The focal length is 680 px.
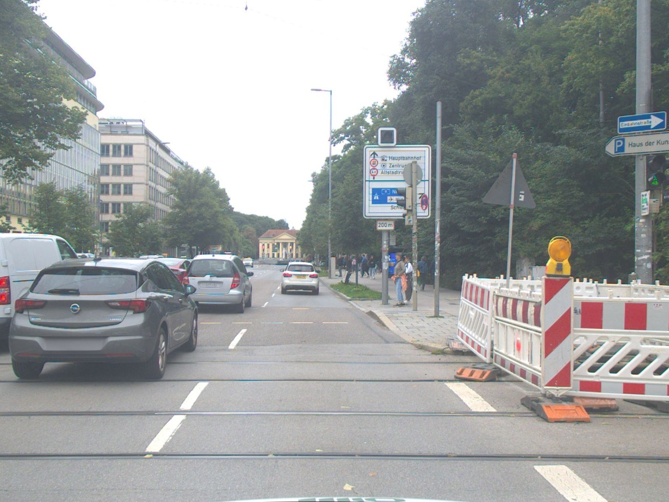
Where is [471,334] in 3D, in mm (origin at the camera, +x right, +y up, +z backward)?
(2047, -1193, -10196)

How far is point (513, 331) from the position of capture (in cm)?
824

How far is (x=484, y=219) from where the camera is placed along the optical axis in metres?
28.0

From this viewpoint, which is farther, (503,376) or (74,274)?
(503,376)

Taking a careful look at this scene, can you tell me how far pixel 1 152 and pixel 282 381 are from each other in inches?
918

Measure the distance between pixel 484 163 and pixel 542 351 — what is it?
22.5m

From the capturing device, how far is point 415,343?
1164cm

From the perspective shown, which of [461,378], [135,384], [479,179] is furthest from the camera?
[479,179]

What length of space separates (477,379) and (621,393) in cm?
201

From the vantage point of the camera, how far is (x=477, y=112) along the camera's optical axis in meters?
32.5

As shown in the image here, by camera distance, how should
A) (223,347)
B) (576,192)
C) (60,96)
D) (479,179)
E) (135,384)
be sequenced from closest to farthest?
(135,384)
(223,347)
(576,192)
(479,179)
(60,96)

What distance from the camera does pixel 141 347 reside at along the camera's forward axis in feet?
24.4

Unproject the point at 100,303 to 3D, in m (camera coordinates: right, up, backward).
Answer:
(-2.55, -0.55, -7.28)

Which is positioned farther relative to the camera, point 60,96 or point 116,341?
point 60,96

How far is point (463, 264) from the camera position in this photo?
3263 cm

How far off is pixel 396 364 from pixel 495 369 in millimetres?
1559

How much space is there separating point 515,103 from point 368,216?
1108 cm

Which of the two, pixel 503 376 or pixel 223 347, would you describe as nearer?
pixel 503 376

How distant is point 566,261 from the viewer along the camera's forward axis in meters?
25.9

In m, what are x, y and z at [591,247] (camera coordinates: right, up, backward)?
(9.31, 0.12, -24.67)

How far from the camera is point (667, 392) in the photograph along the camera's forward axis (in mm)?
6555

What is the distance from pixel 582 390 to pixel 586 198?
66.7 feet

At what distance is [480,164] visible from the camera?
3029 centimetres
